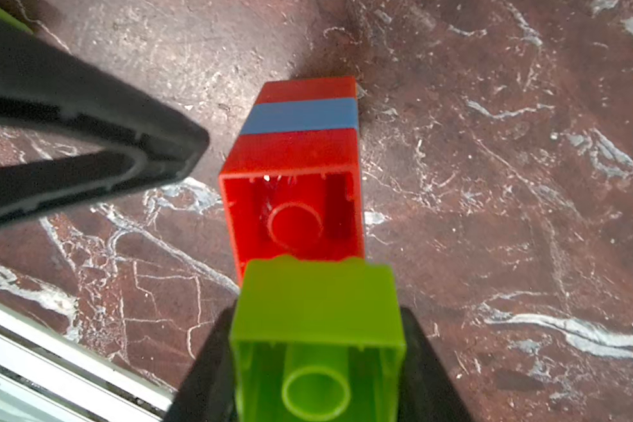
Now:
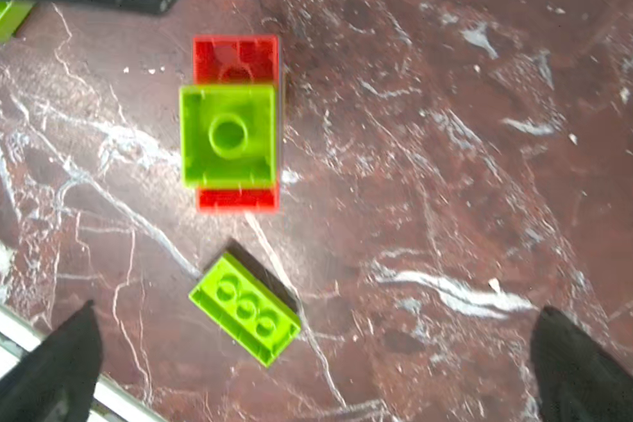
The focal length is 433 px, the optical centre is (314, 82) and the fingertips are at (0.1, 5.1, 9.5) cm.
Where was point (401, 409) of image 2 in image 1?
out of view
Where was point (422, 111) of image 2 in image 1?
[555, 133]
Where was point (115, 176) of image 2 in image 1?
[166, 224]
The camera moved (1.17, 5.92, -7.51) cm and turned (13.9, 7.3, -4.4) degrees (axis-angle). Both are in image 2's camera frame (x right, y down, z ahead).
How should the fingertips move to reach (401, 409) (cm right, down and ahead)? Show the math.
In image 1: out of view, so can't triangulate
Depth by eye ≈ 28.8 cm
Right of the camera ≈ 5.8 cm
Down from the camera ≈ 20.3 cm
Offset = (right, down, depth) − fingertips = (5.8, 20.3, 28.8) − (0.1, 5.1, 9.5) = (5.7, 15.2, 19.3) cm
If I closed now, would that point be between the fingertips? no
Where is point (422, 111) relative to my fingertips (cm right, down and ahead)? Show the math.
In image 1: (555, 133)
Lens distortion: small
With the camera's turn undone = (555, 133) rotated by (-13.9, -7.3, 4.4) degrees = (491, 255)
Disparity in y = 255 − 111 = 144 px
Pixels from centre = 255 − 82 = 173 px
Depth = (focal length × move down − pixels from centre × move ahead) / disparity = (433 × 5.92 − 173 × (-7.51)) / 144 = (2563.36 − (-1299.23)) / 144 = 3862.59 / 144 = 26.8 cm
Right of the camera = (x − centre x) × depth / focal length = (422 − 314) × 26.8 / 433 = 6.7 cm
Down from the camera = (y − centre y) × depth / focal length = (111 − 82) × 26.8 / 433 = 1.8 cm
Offset = (right, down, depth) − fingertips = (6.7, 1.8, 26.8) − (0.1, 5.1, 9.5) = (6.6, -3.3, 17.3) cm
If I closed now, would that point be between the fingertips? no
